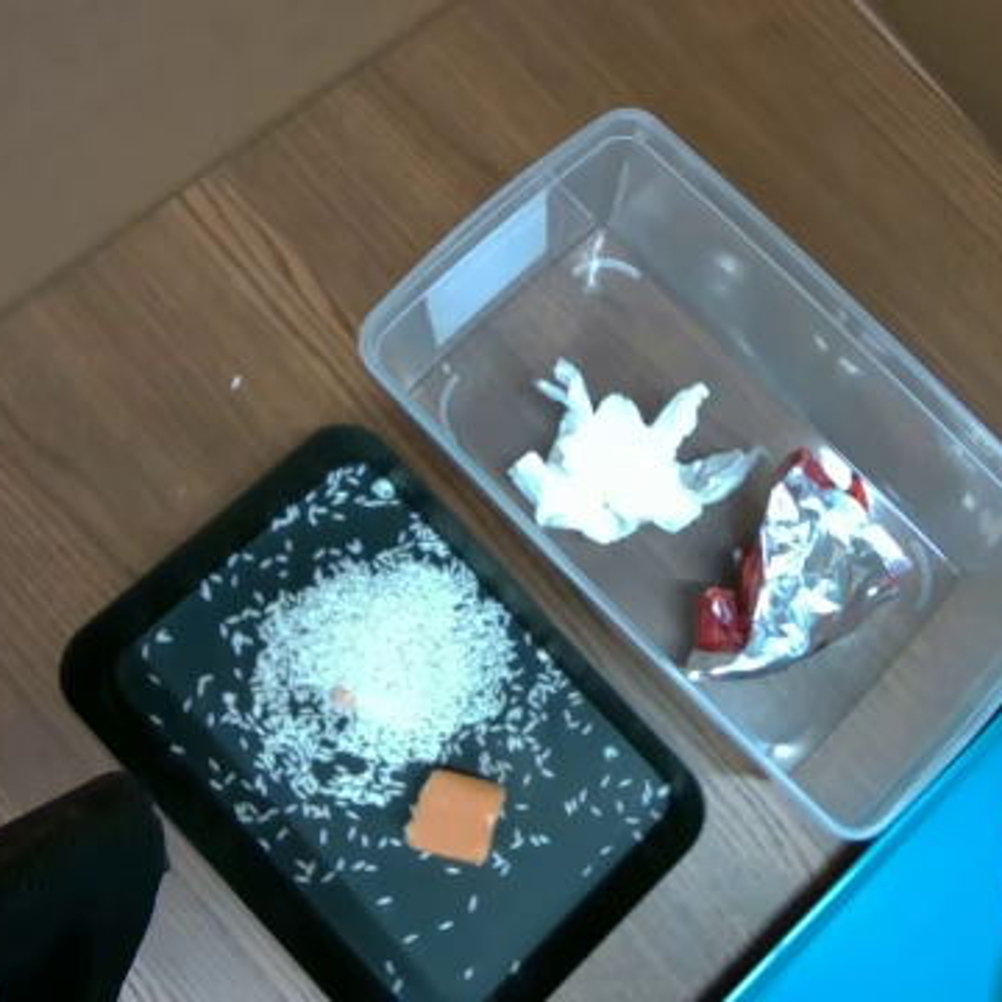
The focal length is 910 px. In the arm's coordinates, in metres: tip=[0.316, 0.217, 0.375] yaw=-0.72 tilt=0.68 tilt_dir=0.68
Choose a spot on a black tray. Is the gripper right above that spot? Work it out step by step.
Black tray: pixel (510, 922)
Where the gripper would land: (485, 719)
Offset right in the picture ≈ 0.015 m
Offset up in the picture ≈ -0.099 m
Picture right, in the arm's axes = (cos(yaw), sin(yaw)) = (cos(-0.72), sin(-0.72)) = (0.752, -0.659)
Picture up, in the arm's axes = (-sin(yaw), cos(yaw)) = (0.659, 0.752)
Move = offset right * picture right + offset up * picture up = 0.015 * (0.752, -0.659) + (-0.099) * (0.659, 0.752) = (-0.054, -0.084) m
New position = tip + move = (0.316, 0.217) + (-0.054, -0.084) = (0.262, 0.133) m
Distance to move = sqrt((-0.054)^2 + (-0.084)^2) = 0.100 m
Lined up (within 0.02 m)? 0.100 >= 0.02, so no
